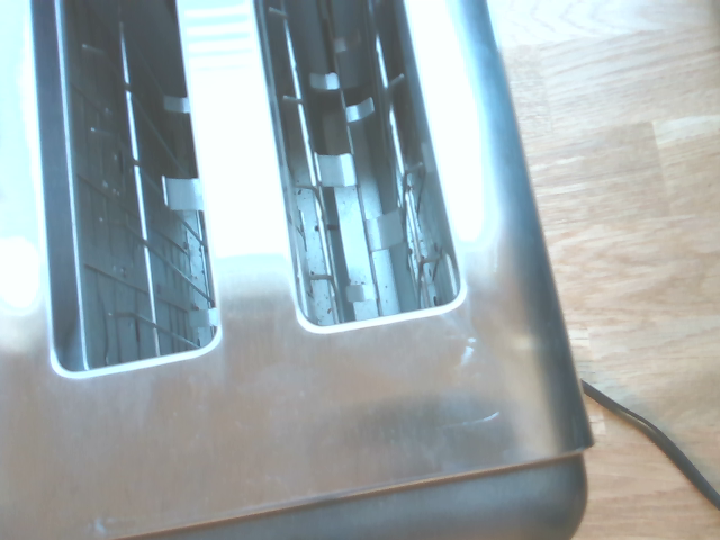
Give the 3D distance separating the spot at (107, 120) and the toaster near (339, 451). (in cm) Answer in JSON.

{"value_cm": 13.4}

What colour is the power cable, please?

Black or dark grey

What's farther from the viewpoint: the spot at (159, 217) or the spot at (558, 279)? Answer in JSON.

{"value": "spot at (558, 279)"}

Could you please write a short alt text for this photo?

A close-up from above of a metal toaster with two empty slots.

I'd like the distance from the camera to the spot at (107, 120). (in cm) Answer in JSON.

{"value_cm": 21.7}

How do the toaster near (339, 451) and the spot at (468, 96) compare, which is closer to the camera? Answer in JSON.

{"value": "toaster near (339, 451)"}

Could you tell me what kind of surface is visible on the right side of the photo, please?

It is a light surface with a wood-grain pattern.

